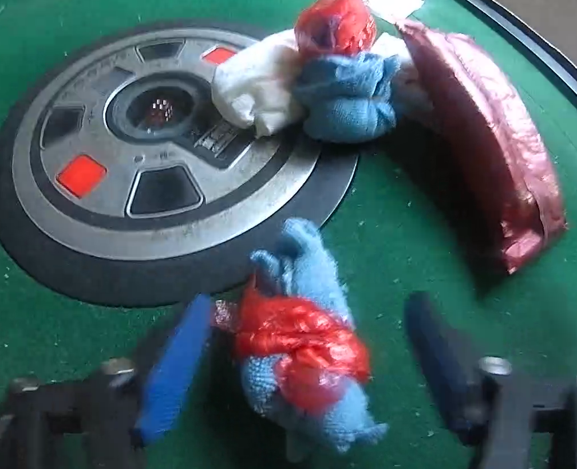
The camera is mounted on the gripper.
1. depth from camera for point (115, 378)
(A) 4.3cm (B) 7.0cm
B
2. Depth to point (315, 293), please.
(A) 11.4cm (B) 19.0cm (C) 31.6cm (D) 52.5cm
A
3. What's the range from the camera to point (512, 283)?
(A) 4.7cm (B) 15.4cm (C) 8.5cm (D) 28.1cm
B
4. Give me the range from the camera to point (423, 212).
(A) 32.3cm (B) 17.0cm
B
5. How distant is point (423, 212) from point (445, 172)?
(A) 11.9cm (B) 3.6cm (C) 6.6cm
B
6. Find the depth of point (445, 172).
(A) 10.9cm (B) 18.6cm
B
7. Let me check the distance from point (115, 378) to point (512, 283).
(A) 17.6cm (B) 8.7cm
A
